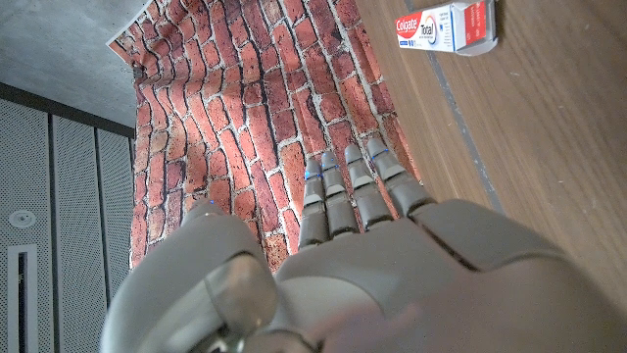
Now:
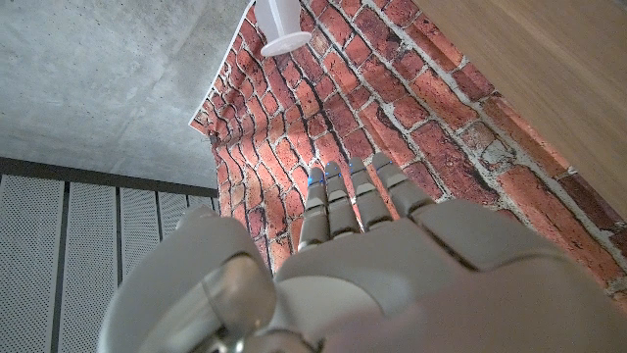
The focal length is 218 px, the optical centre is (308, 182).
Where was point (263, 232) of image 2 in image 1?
[179, 186]
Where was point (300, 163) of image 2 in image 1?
[230, 126]
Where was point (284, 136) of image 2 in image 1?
[218, 95]
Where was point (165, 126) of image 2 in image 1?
[70, 36]
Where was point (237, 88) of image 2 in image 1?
[176, 24]
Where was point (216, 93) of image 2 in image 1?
[148, 19]
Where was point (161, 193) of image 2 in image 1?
[57, 117]
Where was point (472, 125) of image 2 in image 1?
[372, 133]
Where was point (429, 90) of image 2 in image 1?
[352, 94]
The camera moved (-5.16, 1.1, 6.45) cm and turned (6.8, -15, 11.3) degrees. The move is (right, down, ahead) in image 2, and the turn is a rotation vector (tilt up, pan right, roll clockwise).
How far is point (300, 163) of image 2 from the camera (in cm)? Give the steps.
Same point in image 1: (230, 126)
Lens distortion: small
Corrected for the turn = (230, 126) rotated by (-6.8, 15, -11.3) degrees = (285, 165)
Shift in x = 285 − 300 = -15 px
Pixels from centre = 285 − 308 = -23 px
Depth = (focal length × move right − pixels from centre × move ahead) / shift = (218 × (-5.16) − (-23) × 6.45) / (-15) = (-1124.88 − (-148.35)) / (-15) = -976.53 / (-15) = 65.1 cm
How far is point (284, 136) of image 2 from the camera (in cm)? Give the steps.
Same point in image 1: (218, 95)
Lens distortion: small, but non-square pixels can throw off triangulation
Estimated depth ≈ 69.8 cm
